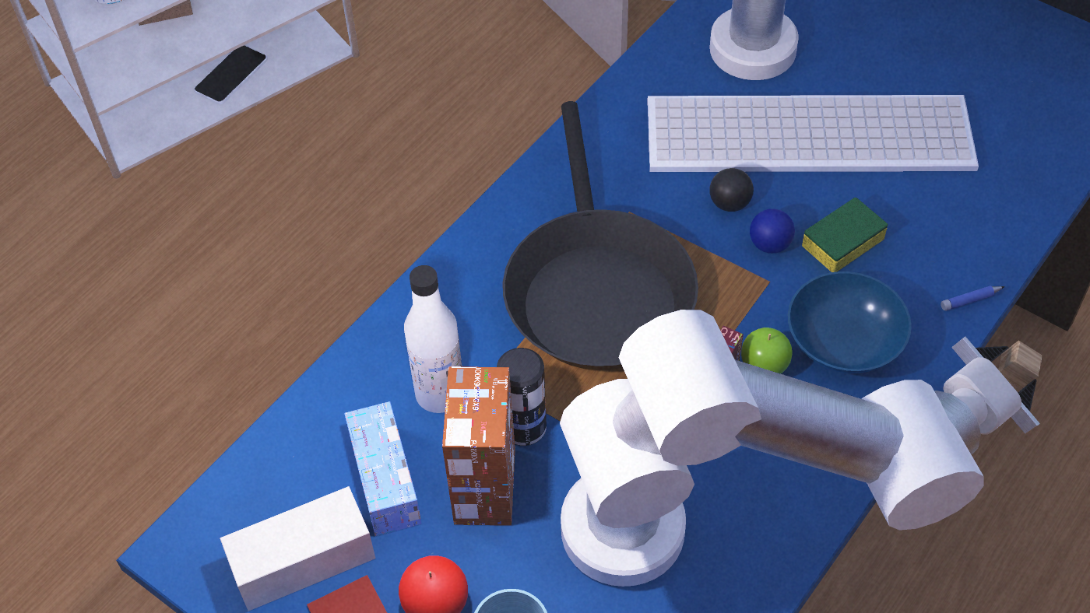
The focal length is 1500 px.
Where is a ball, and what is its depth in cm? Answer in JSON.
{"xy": [771, 231], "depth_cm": 188.4}
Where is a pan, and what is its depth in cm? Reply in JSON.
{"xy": [594, 274], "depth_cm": 190.7}
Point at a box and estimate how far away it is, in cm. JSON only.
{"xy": [479, 445], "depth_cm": 156.6}
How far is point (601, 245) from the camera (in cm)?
193.3
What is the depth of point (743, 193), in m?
1.93
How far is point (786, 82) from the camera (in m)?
2.10
